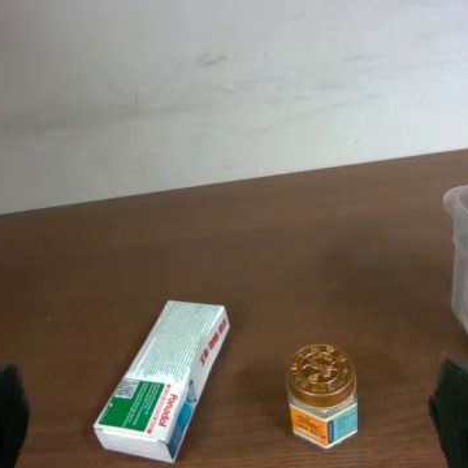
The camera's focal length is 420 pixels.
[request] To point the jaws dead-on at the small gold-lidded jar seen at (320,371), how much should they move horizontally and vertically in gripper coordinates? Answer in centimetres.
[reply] 5 cm to the right, 10 cm down
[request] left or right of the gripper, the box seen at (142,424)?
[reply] left
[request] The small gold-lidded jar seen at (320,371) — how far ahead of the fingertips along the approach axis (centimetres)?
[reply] roughly 11 cm
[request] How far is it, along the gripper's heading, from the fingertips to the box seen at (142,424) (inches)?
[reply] roughly 4 in
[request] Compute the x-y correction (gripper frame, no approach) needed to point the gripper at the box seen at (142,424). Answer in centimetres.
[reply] 5 cm to the left, 14 cm down
